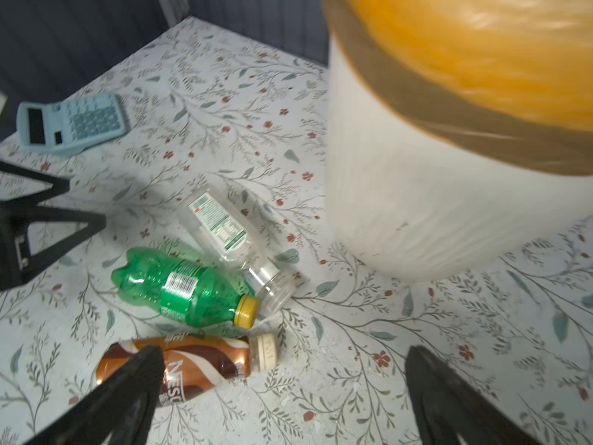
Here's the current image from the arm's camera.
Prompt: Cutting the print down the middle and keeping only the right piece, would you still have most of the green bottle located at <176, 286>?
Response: No.

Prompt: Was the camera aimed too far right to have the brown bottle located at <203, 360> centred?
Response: Yes.

